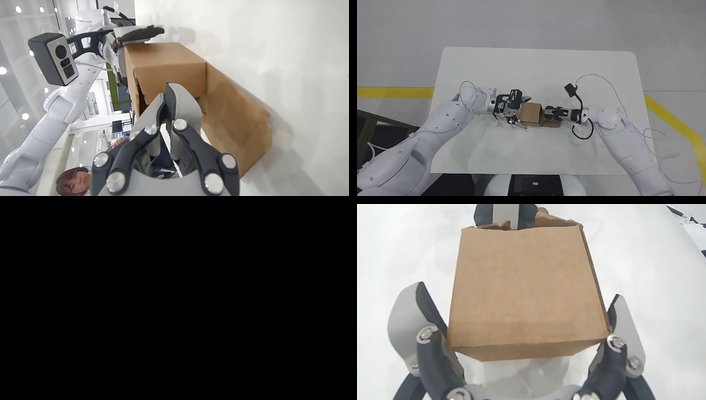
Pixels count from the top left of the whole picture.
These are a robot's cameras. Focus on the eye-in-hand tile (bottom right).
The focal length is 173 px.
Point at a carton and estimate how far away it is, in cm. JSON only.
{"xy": [524, 288], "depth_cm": 9.5}
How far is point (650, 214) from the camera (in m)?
0.241
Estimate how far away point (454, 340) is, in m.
0.084
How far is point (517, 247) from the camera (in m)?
0.111
